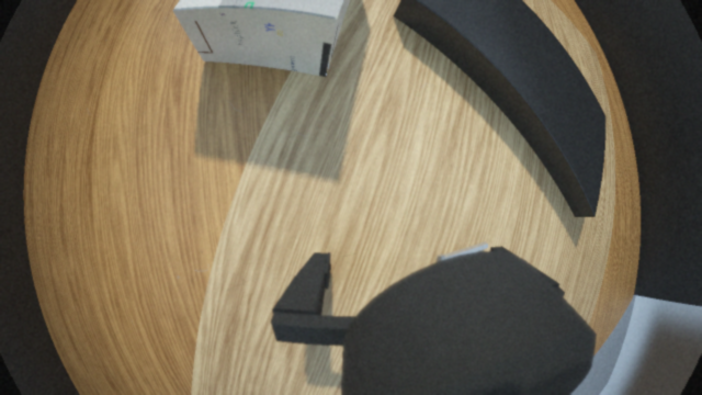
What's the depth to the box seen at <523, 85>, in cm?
12.9 cm

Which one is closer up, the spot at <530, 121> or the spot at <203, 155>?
The spot at <203, 155>

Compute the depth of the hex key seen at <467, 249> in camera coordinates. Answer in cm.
13.8 cm

